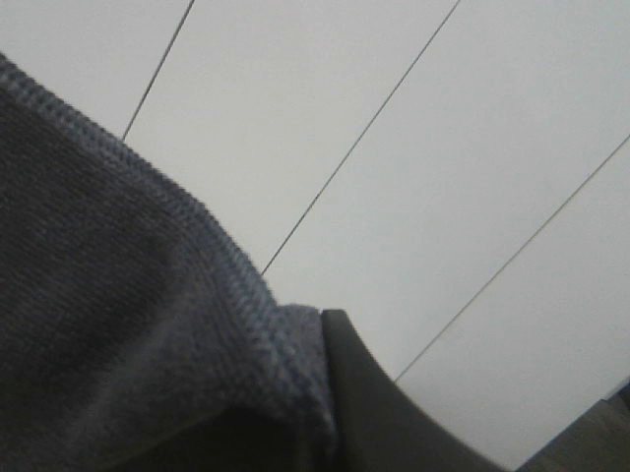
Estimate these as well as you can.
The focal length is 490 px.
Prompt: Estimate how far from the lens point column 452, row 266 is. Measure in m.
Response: Looks like 0.860 meters.

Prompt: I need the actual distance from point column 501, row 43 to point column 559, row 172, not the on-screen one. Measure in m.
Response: About 0.216 meters apart.

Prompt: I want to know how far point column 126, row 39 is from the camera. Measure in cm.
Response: It's roughly 80.8 centimeters from the lens.

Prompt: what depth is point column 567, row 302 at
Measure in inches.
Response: 33.4 inches or so.

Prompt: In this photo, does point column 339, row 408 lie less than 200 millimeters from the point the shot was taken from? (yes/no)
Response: Yes

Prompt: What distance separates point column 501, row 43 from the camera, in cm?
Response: Roughly 71.0 centimeters.

